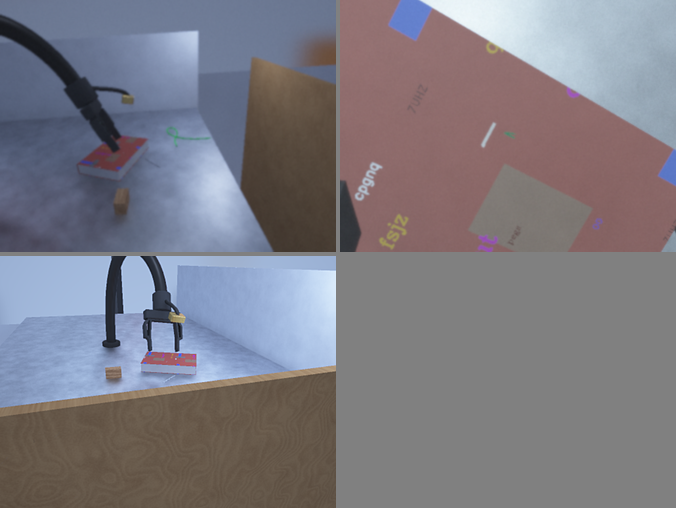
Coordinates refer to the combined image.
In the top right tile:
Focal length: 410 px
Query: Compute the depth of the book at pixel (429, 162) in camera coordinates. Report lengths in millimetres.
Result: Approximately 161 millimetres.
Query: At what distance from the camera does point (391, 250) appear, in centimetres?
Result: Roughly 16.3 centimetres.
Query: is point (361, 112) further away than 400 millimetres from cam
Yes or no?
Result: No
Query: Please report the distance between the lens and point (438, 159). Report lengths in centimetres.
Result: Point (438, 159) sits about 16.1 centimetres away.
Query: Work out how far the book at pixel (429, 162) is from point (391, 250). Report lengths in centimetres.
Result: It comes to 4.0 centimetres.
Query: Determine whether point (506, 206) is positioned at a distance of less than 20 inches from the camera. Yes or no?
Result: Yes
